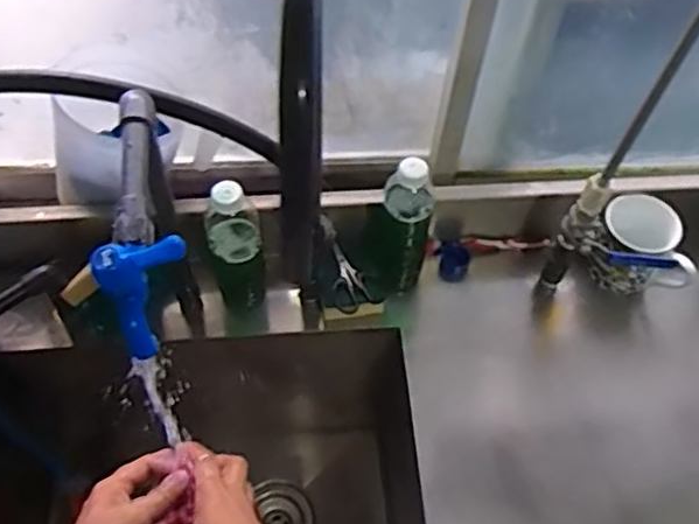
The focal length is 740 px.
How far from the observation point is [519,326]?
0.934 metres

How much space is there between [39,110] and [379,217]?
43.6cm

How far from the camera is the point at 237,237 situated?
2.706 feet

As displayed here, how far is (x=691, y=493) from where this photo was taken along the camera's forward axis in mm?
820

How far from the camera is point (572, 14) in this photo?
32.24 inches

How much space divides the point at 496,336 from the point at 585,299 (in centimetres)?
12.9

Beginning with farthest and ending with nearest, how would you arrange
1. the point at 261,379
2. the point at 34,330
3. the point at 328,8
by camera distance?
the point at 261,379 > the point at 34,330 > the point at 328,8

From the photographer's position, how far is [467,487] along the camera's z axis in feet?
2.679

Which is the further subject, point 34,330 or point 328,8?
point 34,330

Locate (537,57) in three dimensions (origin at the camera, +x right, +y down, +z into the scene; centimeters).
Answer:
(22.0, -23.9, 86.6)

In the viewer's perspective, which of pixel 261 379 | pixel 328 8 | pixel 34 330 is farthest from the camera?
pixel 261 379

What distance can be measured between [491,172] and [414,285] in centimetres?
19.3

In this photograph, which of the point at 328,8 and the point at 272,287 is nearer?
the point at 328,8

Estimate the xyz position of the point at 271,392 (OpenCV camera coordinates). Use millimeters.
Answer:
(-124, 207, 1164)

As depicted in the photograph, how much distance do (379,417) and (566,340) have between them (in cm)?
37.5

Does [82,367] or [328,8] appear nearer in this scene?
[328,8]

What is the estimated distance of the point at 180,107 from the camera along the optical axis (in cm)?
74.0

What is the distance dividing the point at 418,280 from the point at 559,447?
10.30 inches

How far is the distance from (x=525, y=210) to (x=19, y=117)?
0.632 meters

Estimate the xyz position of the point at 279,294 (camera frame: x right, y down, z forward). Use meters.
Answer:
(-0.089, 0.042, 0.938)

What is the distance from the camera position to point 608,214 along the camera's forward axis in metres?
0.897

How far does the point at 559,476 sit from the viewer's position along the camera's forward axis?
826 mm

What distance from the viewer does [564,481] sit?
82.3 cm
